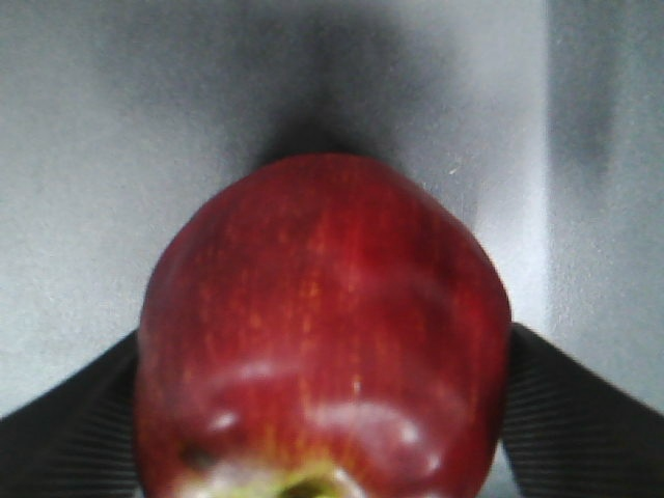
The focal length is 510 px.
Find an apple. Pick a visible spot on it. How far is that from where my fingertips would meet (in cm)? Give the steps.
Where the fingertips would meet: at (332, 362), depth ≈ 12.0 cm
Apple: at (326, 319), depth ≈ 8.4 cm
Ahead = object depth - fingertip depth = 8.4 - 12.0 = -3.6 cm
Right of the fingertips ≈ -0.1 cm
Down from the fingertips ≈ -1.6 cm
Straight-line distance = √(ahead² + right² + down²) = √((-3.6)² + (-0.1)² + (-1.6)²) = 3.9 cm
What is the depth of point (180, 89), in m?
0.124
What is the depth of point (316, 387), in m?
0.081
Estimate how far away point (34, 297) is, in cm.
15.0
